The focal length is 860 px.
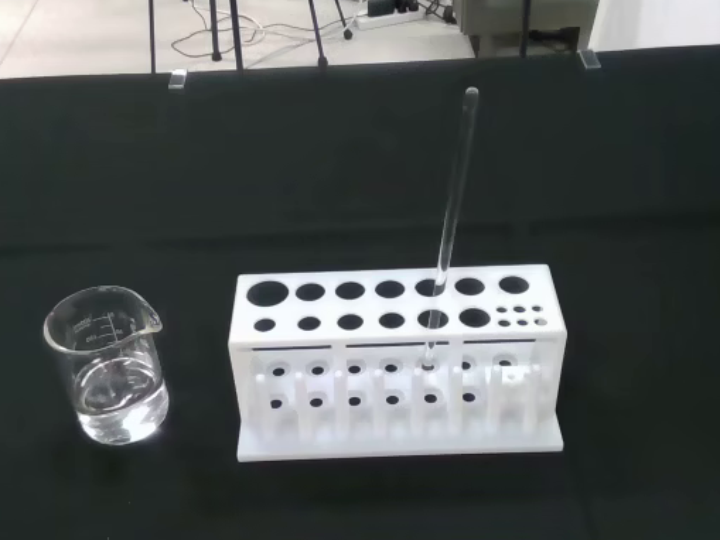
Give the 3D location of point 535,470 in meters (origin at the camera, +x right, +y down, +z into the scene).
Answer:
(0.121, 0.139, 0.600)

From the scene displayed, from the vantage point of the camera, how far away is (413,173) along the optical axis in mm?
880

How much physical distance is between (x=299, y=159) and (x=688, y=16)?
2.892 feet

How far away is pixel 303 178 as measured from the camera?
0.880 m

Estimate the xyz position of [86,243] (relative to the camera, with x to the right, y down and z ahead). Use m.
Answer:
(-0.254, -0.024, 0.809)

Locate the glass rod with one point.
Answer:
(449, 228)

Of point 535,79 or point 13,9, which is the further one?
point 13,9

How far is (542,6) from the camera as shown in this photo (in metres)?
2.471

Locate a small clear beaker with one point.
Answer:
[111, 365]

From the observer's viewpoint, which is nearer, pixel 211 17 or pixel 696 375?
pixel 696 375

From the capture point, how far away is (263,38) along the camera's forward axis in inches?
110.62

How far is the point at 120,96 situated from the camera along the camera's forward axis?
1019 mm

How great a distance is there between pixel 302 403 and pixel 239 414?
0.064 m

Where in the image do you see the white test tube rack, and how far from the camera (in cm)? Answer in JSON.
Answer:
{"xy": [399, 365], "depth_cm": 59.8}

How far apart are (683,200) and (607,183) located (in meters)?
0.073

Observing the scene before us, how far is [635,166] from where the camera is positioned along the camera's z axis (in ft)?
2.878

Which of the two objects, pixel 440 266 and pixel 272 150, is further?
pixel 272 150

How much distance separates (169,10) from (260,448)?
2654mm

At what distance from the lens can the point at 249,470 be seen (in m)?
0.608

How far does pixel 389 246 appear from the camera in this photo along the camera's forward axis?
2.595ft
